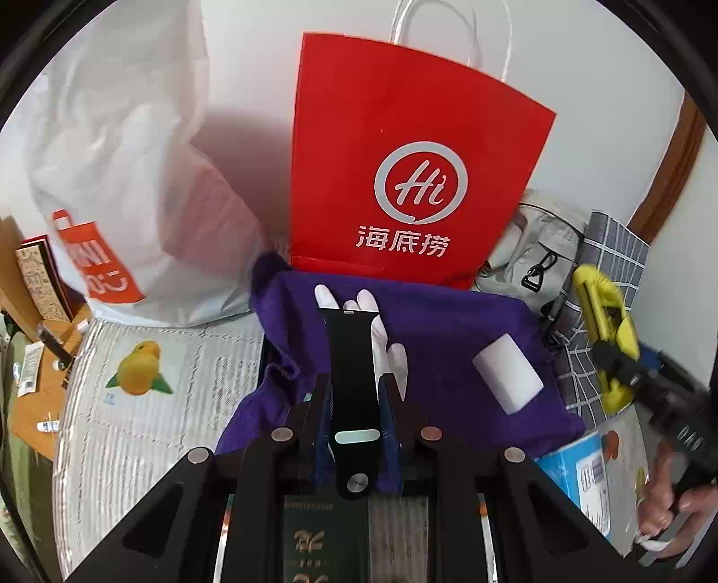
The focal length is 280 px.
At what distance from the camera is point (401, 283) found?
1.012 ft

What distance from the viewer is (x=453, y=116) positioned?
0.550 feet

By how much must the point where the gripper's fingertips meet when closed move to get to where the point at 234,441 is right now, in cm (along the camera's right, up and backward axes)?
(-9.1, -6.3, -4.7)

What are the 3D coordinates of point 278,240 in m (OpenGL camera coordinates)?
(-0.091, 0.084, -0.310)

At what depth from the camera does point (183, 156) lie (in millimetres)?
136

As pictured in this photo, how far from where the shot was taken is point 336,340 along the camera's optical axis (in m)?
0.128

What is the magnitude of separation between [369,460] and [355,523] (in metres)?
0.077

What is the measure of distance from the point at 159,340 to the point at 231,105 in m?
0.277

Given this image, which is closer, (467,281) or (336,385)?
(336,385)

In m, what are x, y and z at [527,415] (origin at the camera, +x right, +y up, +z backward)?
(0.198, -0.119, -0.256)

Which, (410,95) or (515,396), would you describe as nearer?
(410,95)

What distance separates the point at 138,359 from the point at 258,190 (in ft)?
0.814

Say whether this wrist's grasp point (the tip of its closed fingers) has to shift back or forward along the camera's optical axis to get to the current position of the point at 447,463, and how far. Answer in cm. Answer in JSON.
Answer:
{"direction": "back", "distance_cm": 6.7}

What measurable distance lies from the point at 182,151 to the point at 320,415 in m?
0.177

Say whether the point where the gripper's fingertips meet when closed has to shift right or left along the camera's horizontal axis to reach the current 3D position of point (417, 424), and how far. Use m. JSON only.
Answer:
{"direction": "right", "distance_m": 0.021}

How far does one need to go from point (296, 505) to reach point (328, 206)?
23.7cm

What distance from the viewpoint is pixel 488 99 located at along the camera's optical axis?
15.3cm

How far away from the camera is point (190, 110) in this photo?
4.56 inches

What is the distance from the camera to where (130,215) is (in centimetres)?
12.3

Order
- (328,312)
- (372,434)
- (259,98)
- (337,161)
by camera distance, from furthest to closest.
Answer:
1. (259,98)
2. (337,161)
3. (328,312)
4. (372,434)

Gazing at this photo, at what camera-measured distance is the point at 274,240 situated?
0.307 meters

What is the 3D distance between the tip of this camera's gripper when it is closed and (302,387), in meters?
0.125

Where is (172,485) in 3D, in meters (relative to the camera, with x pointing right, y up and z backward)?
(-0.049, -0.047, -0.051)

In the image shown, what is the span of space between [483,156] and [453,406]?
24.4 cm

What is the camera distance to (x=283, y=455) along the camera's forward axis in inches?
2.79

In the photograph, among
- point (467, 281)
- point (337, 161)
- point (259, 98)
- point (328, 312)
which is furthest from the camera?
point (467, 281)
